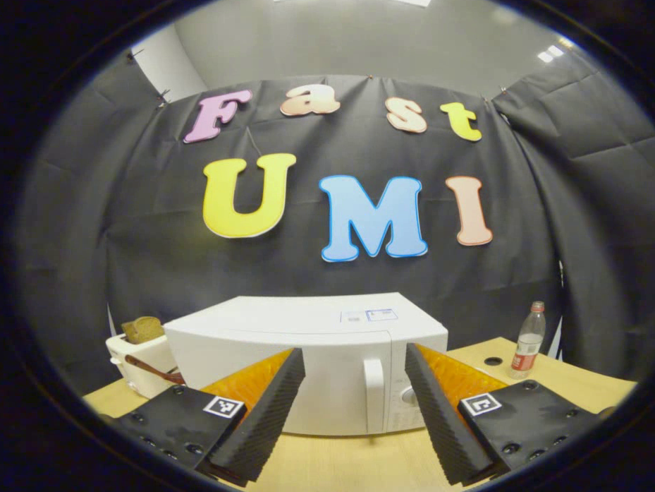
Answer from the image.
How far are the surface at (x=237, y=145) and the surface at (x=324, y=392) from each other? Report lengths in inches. 37.0 inches
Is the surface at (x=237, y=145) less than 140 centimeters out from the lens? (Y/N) Y
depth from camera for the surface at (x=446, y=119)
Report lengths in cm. 80.2 centimeters
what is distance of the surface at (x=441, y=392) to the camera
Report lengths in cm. 7.2 centimeters
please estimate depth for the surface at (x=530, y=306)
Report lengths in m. 0.614 meters
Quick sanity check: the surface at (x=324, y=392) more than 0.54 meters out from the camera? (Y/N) N
